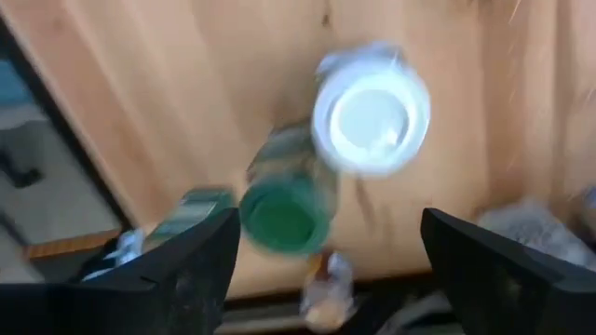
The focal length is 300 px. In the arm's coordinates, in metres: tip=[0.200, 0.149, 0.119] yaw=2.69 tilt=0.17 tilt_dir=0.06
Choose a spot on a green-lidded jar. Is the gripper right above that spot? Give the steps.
Green-lidded jar: at (283, 207)
Where the gripper would land: (344, 119)
Offset right in the picture ≈ -0.024 m
Offset up in the picture ≈ -0.014 m
Picture right, in the arm's axes = (cos(yaw), sin(yaw)) = (cos(2.69), sin(2.69)) = (-0.900, 0.436)
Picture up, in the arm's axes = (-sin(yaw), cos(yaw)) = (-0.436, -0.900)
Move = offset right × picture right + offset up × picture up = -0.024 × (-0.900, 0.436) + (-0.014) × (-0.436, -0.900) = (0.028, 0.002) m
Target = tip + move = (0.200, 0.149) + (0.028, 0.002) = (0.228, 0.151) m
Distance to move = √(0.028² + 0.002²) = 0.028 m
Lined up (within 0.02 m)? 0.028 ≥ 0.02, so no
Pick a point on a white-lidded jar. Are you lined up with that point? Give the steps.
White-lidded jar: at (370, 110)
Where the gripper would land: (344, 119)
Offset right in the picture ≈ 0.011 m
Offset up in the picture ≈ 0.034 m
Picture right, in the arm's axes = (cos(yaw), sin(yaw)) = (cos(2.69), sin(2.69)) = (-0.900, 0.436)
Picture up, in the arm's axes = (-sin(yaw), cos(yaw)) = (-0.436, -0.900)
Move = offset right × picture right + offset up × picture up = 0.011 × (-0.900, 0.436) + 0.034 × (-0.436, -0.900) = (-0.025, -0.026) m
Target = tip + move = (0.200, 0.149) + (-0.025, -0.026) = (0.175, 0.123) m
Distance to move = √((-0.025)² + (-0.026)²) = 0.036 m
Lined up (within 0.02 m)? 0.036 ≥ 0.02, so no
